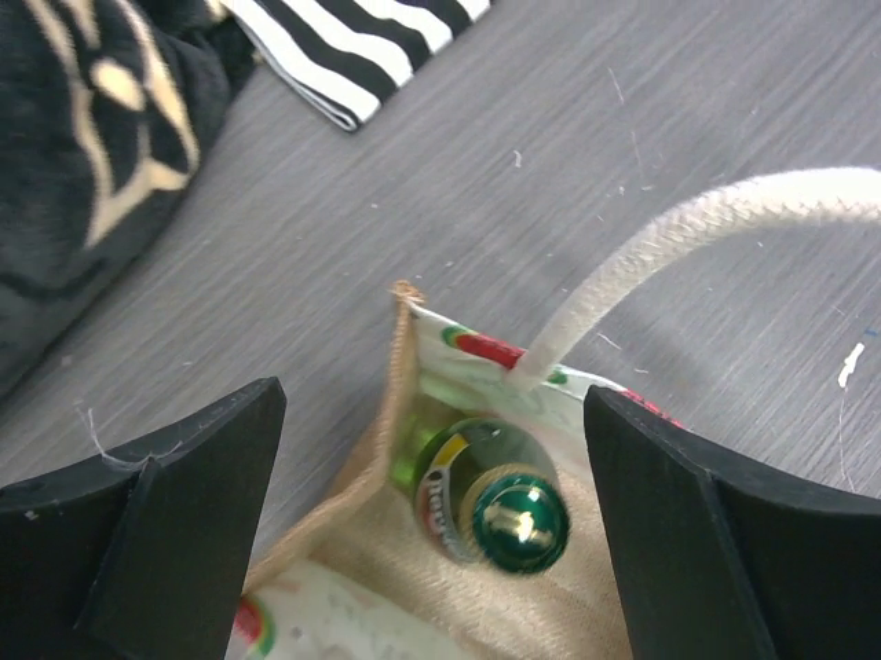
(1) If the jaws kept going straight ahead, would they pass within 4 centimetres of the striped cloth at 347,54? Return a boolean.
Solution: False
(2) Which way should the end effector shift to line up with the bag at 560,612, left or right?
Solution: Right.
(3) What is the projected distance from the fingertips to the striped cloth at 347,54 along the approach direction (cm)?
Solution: Approx. 29.6 centimetres.
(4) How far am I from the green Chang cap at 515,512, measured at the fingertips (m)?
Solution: Approx. 0.038 metres.
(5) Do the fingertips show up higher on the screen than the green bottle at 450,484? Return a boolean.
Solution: True.
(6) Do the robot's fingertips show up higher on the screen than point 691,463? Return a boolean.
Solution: True.
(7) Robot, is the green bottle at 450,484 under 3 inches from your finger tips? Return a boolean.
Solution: True
